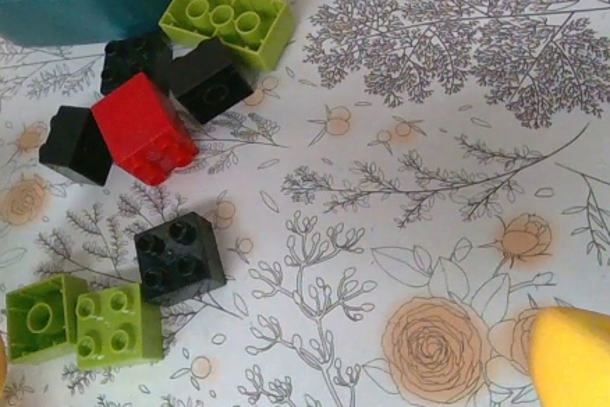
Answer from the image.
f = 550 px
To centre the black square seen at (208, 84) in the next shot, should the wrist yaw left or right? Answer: left
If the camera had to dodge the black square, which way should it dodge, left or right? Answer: right
